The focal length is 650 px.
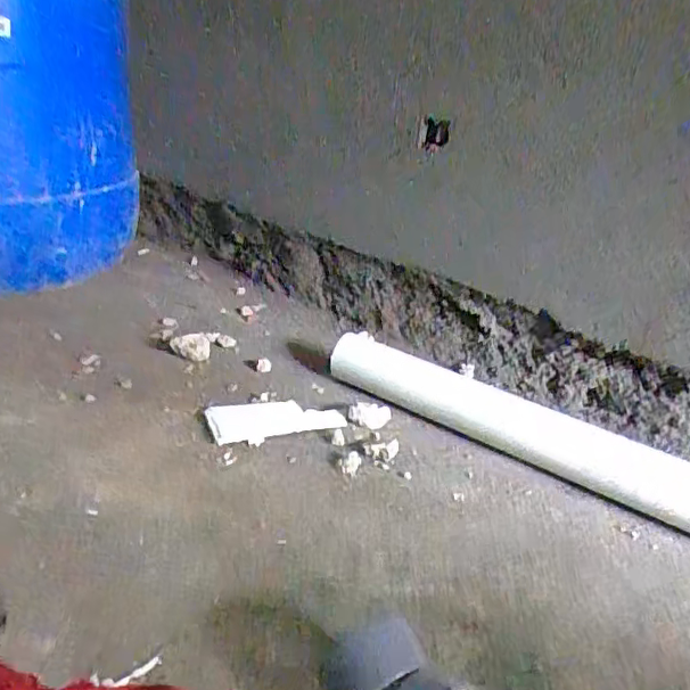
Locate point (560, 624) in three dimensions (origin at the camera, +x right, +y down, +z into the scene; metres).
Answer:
(0.245, 0.318, 0.739)

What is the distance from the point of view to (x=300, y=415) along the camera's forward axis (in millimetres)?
1126

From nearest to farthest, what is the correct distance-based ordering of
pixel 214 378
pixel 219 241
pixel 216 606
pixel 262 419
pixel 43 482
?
pixel 216 606, pixel 43 482, pixel 262 419, pixel 214 378, pixel 219 241

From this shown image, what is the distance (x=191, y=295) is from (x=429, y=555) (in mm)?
1082

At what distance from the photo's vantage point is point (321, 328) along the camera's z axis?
1.509 m

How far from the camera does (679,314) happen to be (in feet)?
3.508

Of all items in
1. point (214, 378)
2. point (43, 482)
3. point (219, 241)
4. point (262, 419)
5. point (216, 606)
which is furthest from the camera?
point (219, 241)

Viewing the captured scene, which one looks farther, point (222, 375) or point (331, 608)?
point (222, 375)

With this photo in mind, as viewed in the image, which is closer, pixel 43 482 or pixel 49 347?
pixel 43 482

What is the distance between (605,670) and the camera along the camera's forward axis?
0.701m

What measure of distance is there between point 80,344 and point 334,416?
1.843 feet

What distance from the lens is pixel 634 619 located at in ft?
2.484

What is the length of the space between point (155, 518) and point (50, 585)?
14.1cm

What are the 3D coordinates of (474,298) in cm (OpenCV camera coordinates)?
(25.4, -9.1, 128.0)

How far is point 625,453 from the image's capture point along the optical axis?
1.005 meters

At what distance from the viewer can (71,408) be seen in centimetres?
109.0

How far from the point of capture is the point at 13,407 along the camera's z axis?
1.101 m

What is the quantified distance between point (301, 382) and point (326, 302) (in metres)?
0.290

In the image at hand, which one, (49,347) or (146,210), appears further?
(146,210)

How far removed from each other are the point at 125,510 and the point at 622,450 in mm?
738

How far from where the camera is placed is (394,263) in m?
1.346

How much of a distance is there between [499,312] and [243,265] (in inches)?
28.09

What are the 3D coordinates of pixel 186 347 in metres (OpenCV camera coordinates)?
(-0.318, 0.006, 1.300)
